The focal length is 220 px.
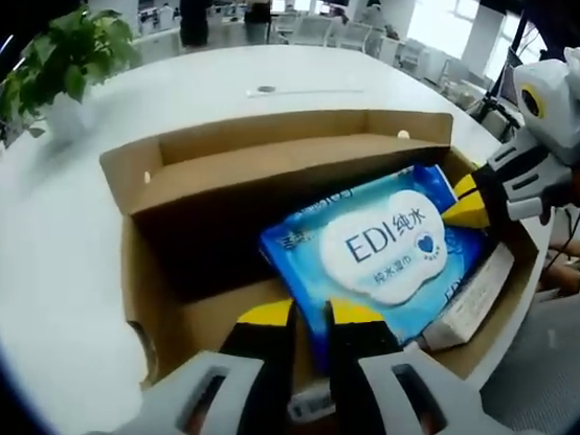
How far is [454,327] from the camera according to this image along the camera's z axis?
98mm

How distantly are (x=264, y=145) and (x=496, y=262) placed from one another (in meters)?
0.28

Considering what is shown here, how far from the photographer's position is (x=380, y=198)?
0.522 feet

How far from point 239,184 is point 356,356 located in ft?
0.34

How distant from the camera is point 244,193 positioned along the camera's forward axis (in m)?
0.13

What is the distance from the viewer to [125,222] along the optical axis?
0.10m

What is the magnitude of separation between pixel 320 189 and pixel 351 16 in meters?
3.98

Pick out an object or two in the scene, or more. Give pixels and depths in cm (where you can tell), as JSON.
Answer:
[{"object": "open shoe box", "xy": [283, 163], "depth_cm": 15.0}, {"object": "blue wipes pack", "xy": [372, 251], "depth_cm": 13.8}, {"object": "round white table", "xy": [63, 247]}]

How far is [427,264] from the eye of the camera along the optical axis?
136 millimetres

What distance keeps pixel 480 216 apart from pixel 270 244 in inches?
6.36

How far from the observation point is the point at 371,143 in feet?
0.67

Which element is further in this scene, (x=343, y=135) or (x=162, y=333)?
(x=343, y=135)

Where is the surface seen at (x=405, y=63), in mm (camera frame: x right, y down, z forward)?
(2232, -3055, 3136)

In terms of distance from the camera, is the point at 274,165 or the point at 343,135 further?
the point at 343,135

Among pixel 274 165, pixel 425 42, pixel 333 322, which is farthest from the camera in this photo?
pixel 425 42

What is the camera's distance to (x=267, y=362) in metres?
0.06

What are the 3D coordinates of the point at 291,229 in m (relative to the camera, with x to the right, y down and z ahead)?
(0.001, 0.007, 0.137)

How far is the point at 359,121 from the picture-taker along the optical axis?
0.985ft
